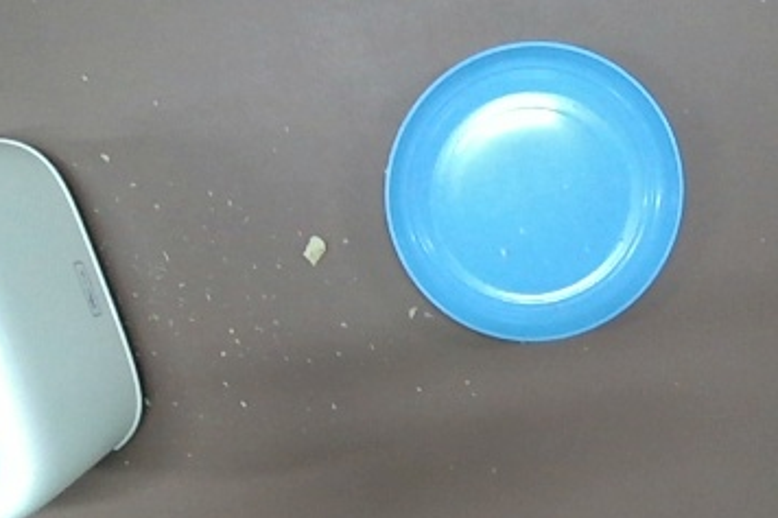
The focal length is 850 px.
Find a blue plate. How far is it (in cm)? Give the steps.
Location: (536, 180)
Edge pixels: (385, 191), (682, 191)
Size in pixels = 682 - 385 = 297 px
True size ≈ 19.7 cm
Distance from the camera = focal length × true size / size in pixels = 850 × 19.7 / 297 = 56.4 cm
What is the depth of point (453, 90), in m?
0.557
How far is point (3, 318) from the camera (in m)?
0.453
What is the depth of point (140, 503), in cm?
62.2
